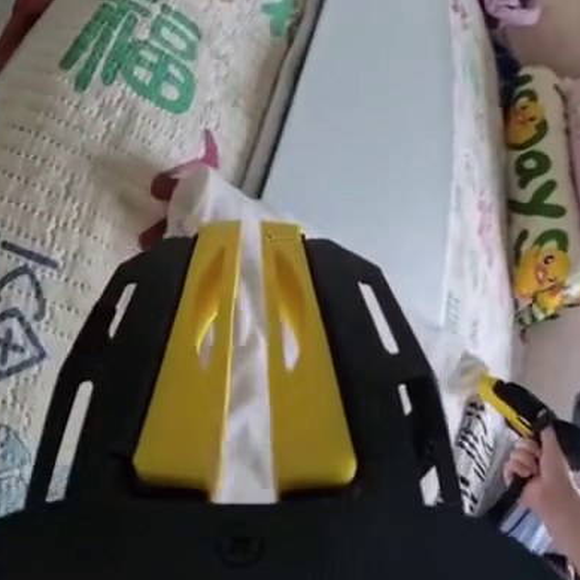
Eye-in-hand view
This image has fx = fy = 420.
The range from the camera to pixel <63, 191> is 202mm.
From the look of it, pixel <15, 216> is 185mm from the camera.
The z-distance from the camera to pixel <27, 93> is 196mm.
Pixel <307, 212> lies at roughly 352mm from the camera.
